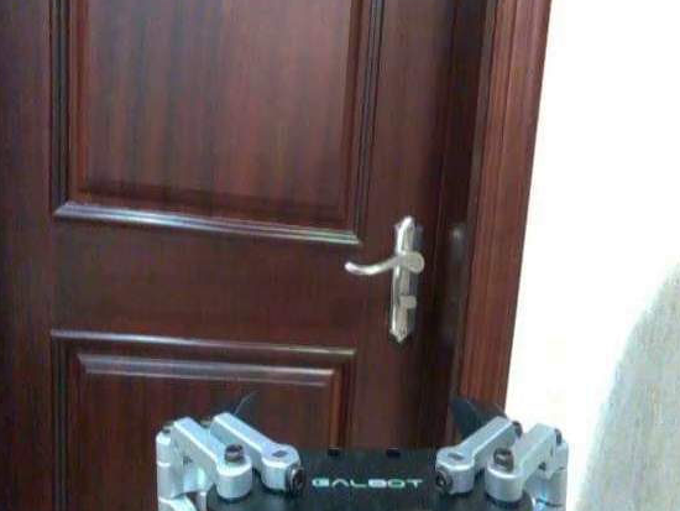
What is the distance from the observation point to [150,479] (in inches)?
23.11

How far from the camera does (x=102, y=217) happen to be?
1.802 feet

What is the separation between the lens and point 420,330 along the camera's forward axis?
2.054ft

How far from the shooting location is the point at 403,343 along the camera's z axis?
0.627 metres

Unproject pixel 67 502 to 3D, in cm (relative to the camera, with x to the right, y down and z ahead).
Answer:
(-40.5, 27.5, 57.8)

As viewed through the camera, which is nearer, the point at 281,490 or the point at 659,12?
the point at 281,490

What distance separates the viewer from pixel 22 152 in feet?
1.731

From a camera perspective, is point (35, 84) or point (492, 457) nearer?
point (492, 457)

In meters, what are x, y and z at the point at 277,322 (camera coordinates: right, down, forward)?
(-0.094, 0.075, 0.596)

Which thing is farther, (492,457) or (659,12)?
(659,12)

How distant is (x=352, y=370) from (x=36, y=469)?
0.474 meters

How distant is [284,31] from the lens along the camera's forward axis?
0.567 m

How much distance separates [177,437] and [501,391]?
48.1cm

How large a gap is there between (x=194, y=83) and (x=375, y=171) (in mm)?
271

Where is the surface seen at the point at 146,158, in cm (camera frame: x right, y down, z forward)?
(-26.9, -10.0, 55.3)

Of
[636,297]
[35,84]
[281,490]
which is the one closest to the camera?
[281,490]

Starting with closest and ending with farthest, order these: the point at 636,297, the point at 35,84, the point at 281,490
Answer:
the point at 281,490 → the point at 35,84 → the point at 636,297

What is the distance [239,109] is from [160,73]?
11.0 cm

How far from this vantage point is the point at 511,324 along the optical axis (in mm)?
527

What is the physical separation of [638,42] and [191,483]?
2.184ft

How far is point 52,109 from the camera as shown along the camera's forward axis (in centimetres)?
52.9

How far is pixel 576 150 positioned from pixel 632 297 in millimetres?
182

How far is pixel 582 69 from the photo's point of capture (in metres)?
0.538
